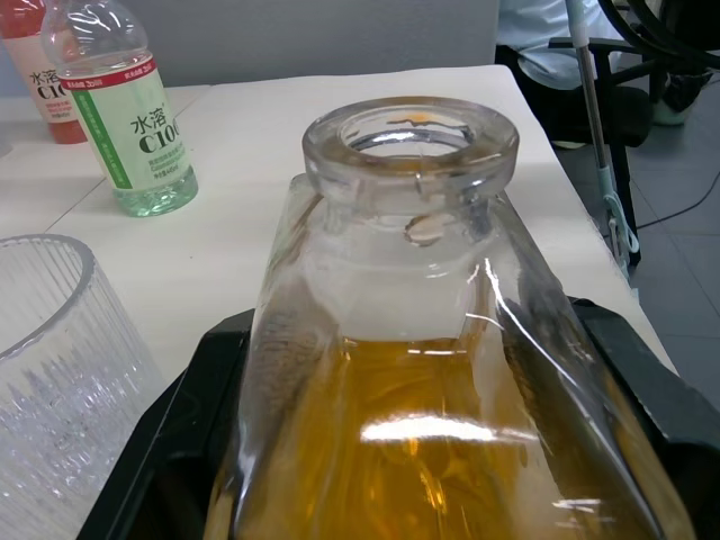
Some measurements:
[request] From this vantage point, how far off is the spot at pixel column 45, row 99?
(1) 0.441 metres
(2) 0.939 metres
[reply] 1
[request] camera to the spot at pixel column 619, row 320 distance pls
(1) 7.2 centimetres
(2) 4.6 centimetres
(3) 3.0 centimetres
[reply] 1
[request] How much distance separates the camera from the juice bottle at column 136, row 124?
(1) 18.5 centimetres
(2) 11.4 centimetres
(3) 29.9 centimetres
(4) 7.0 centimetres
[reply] 3
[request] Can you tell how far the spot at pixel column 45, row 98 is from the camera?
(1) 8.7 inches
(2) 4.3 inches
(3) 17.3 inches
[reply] 3
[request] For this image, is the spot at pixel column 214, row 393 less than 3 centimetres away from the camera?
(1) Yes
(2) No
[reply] 2
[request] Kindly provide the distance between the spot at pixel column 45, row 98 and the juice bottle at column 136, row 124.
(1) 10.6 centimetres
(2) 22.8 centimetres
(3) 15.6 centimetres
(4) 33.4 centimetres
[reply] 2
